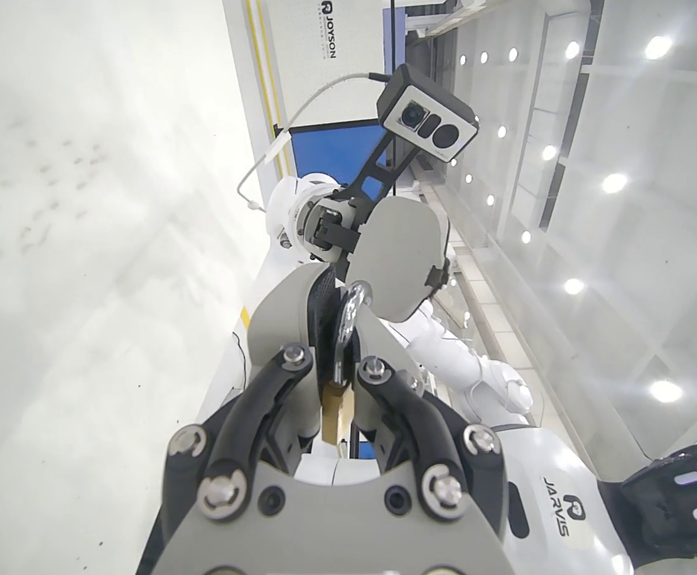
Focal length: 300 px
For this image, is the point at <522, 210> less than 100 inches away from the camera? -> no
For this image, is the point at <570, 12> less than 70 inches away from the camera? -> no
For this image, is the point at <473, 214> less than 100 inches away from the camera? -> no
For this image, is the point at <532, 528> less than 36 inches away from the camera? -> yes
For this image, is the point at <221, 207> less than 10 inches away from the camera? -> no
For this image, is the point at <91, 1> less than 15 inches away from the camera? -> yes
